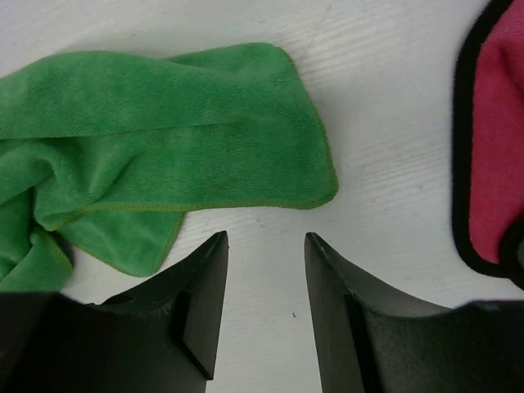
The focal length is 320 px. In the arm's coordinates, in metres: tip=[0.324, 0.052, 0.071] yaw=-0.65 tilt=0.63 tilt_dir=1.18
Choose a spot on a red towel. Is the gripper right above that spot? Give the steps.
Red towel: at (491, 147)
Spot straight below the gripper: (282, 207)
Offset right in the image ≈ 0.114 m
Offset up in the image ≈ 0.039 m
Image right, in the arm's axes = (cos(yaw), sin(yaw)) = (cos(-0.65), sin(-0.65)) = (0.796, -0.605)
Image up, in the arm's axes = (-sin(yaw), cos(yaw)) = (0.605, 0.796)
Move = offset right × image right + offset up × image up = 0.114 × (0.796, -0.605) + 0.039 × (0.605, 0.796) = (0.114, -0.038) m
Goal = tip + move = (0.324, 0.052) + (0.114, -0.038) = (0.438, 0.014) m
Length of the move = √(0.114² + (-0.038)²) = 0.120 m
Lined up (within 0.02 m)? 0.120 ≥ 0.02, so no
